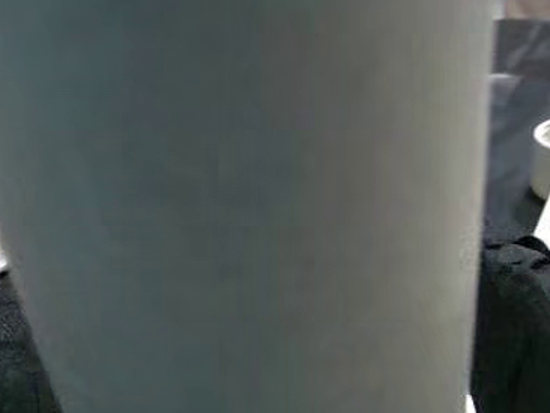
more remote of pixel <541, 264> and pixel <422, 3>: pixel <541, 264>
pixel <45, 410> depth estimate: 7 cm
nearest to cam (pixel <45, 385>|pixel <389, 82>): pixel <389, 82>
distance pixel <541, 264> to pixel <11, 356>: 7 cm
pixel <119, 52> camera distance: 4 cm
camera range to pixel <11, 356>: 7 cm
est. distance pixel <389, 82> to pixel <45, 410>: 5 cm
3D distance between pixel <119, 52> and pixel <422, 3>: 2 cm
